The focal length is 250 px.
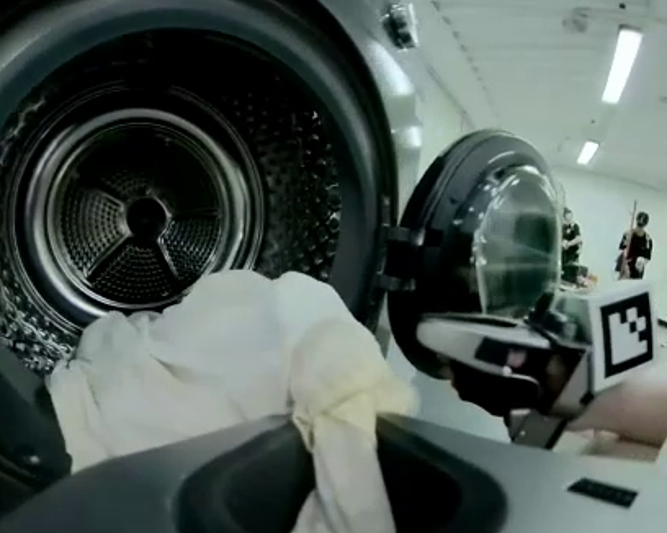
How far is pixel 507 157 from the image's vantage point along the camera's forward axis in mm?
327

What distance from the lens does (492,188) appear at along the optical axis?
306 millimetres

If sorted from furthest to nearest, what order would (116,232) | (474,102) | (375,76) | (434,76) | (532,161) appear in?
(474,102) > (434,76) > (116,232) > (532,161) > (375,76)

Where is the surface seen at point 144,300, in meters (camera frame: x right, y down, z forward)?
(-0.456, 0.072, 0.505)

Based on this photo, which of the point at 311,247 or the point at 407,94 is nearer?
the point at 407,94

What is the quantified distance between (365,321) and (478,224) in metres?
0.207

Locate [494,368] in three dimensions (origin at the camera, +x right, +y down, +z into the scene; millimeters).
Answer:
(120, 73, 154)

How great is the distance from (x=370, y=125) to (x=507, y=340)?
0.256 m

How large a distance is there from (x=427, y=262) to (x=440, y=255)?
20 millimetres

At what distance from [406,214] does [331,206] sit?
0.215 m

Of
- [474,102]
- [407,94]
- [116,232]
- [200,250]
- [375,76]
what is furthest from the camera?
[474,102]

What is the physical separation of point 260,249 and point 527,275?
624 mm

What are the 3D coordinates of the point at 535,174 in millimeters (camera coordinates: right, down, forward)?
(341, -165, 344)

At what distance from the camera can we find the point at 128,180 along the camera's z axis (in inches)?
17.26

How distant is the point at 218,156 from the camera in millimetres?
560

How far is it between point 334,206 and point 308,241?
0.110 metres

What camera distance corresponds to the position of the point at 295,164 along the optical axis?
0.526 m

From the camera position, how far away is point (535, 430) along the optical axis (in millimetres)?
138

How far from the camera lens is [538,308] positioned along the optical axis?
184 mm

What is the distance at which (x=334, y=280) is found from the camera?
367 millimetres

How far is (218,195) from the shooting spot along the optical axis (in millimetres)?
605

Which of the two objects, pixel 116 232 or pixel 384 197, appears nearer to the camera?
pixel 384 197

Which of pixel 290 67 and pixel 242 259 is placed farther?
pixel 242 259
